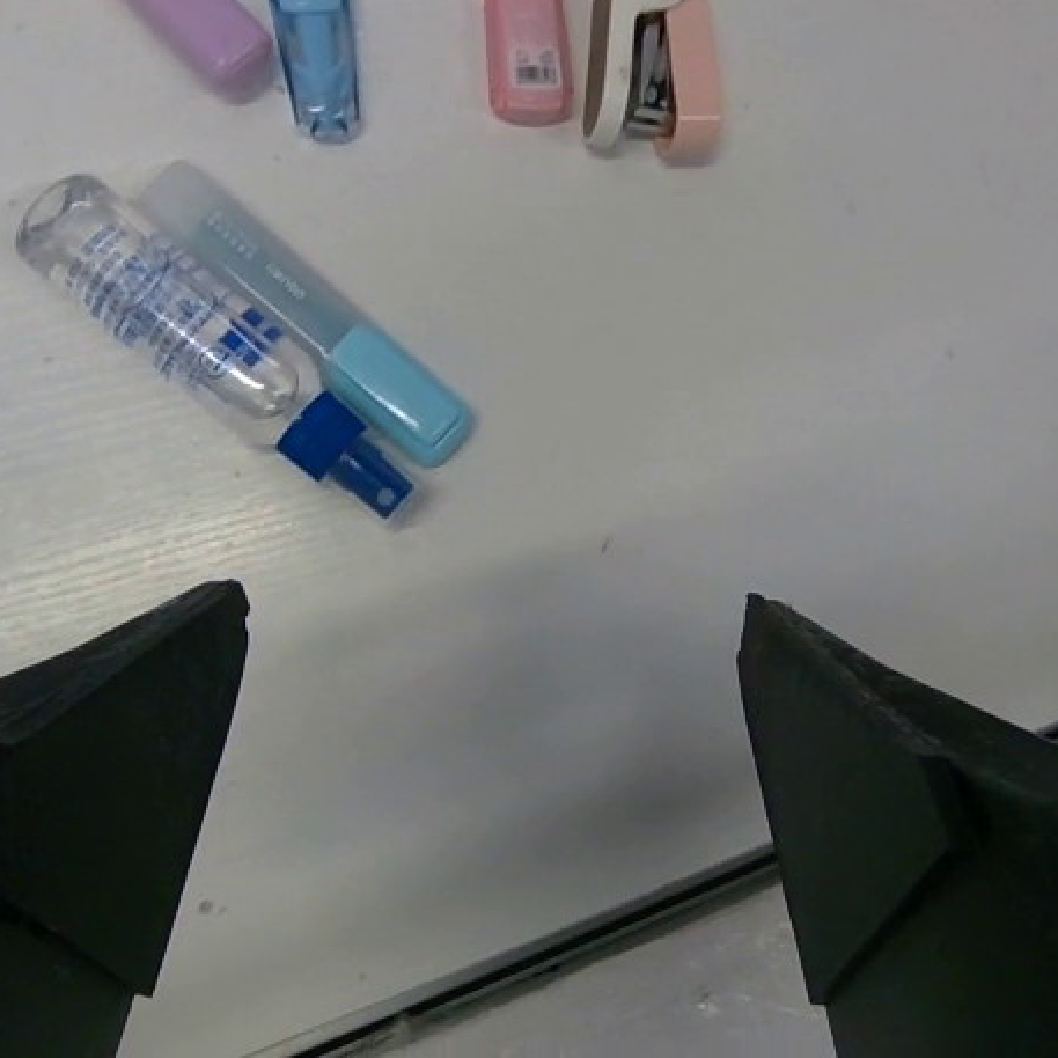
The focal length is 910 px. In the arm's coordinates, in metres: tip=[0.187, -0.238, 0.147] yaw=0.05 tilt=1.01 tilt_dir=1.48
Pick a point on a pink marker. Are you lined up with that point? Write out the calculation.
Pink marker: pixel (531, 84)
Spot straight below the gripper: (409, 613)
Offset right in the picture: about 0.032 m
Offset up in the picture: about 0.168 m
Picture right, in the arm's axes = (cos(yaw), sin(yaw)) = (cos(0.05), sin(0.05)) = (0.999, 0.050)
Picture up, in the arm's axes = (-sin(yaw), cos(yaw)) = (-0.050, 0.999)
Move = offset right * picture right + offset up * picture up = 0.032 * (0.999, 0.050) + 0.168 * (-0.050, 0.999) = (0.024, 0.169) m
Target = tip + move = (0.187, -0.238) + (0.024, 0.169) = (0.211, -0.069) m
Length of the move = sqrt(0.024^2 + 0.169^2) = 0.171 m
Lined up (within 0.02 m)? 0.171 >= 0.02, so no
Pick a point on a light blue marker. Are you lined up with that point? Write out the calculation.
Light blue marker: pixel (371, 373)
Spot straight below the gripper: (409, 613)
Offset right in the picture: about -0.015 m
Offset up in the picture: about 0.070 m
Picture right, in the arm's axes = (cos(yaw), sin(yaw)) = (cos(0.05), sin(0.05)) = (0.999, 0.050)
Picture up, in the arm's axes = (-sin(yaw), cos(yaw)) = (-0.050, 0.999)
Move = offset right * picture right + offset up * picture up = -0.015 * (0.999, 0.050) + 0.070 * (-0.050, 0.999) = (-0.018, 0.069) m
Target = tip + move = (0.187, -0.238) + (-0.018, 0.069) = (0.169, -0.169) m
Length of the move = sqrt((-0.018)^2 + 0.069^2) = 0.071 m
Lined up (within 0.02 m)? 0.071 >= 0.02, so no
